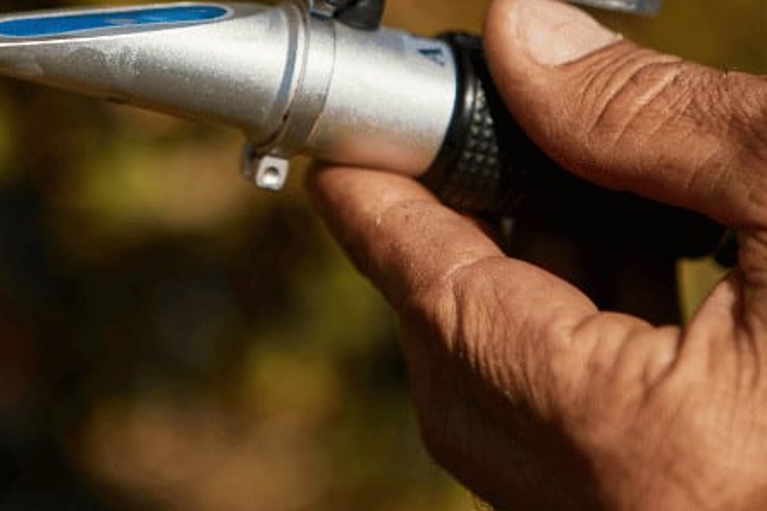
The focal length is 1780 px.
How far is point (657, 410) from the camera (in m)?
0.295
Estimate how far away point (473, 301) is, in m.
0.318
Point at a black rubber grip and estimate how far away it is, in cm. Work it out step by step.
Pixel: (539, 181)
Opposite edges: (449, 126), (707, 253)
Apparent span = sqrt((707 - 449)^2 + (253 - 126)^2) = 288 px
Actual span ≈ 5.5 cm
Depth = focal length * actual span / apparent span = 1780 * 5.5 / 288 = 34.0 cm
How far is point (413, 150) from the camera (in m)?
0.335
